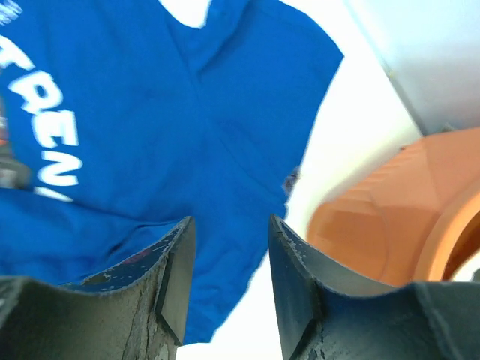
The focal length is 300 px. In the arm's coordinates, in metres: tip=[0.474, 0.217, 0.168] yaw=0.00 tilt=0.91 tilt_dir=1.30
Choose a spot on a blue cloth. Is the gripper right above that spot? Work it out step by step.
Blue cloth: pixel (148, 121)
Going straight down, the gripper lands at: (185, 202)
Offset right in the picture ≈ -0.034 m
Offset up in the picture ≈ 0.075 m
Picture right, in the arm's axes = (cos(yaw), sin(yaw)) = (cos(0.00), sin(0.00)) = (1.000, 0.000)
Picture up, in the arm's axes = (-sin(yaw), cos(yaw)) = (0.000, 1.000)
Move = offset right × picture right + offset up × picture up = -0.034 × (1.000, 0.000) + 0.075 × (0.000, 1.000) = (-0.034, 0.075) m
New position = tip + move = (0.474, 0.217) + (-0.034, 0.075) = (0.440, 0.292) m
Distance to move = √((-0.034)² + 0.075²) = 0.082 m
Lined up (within 0.02 m)? 0.082 ≥ 0.02, so no
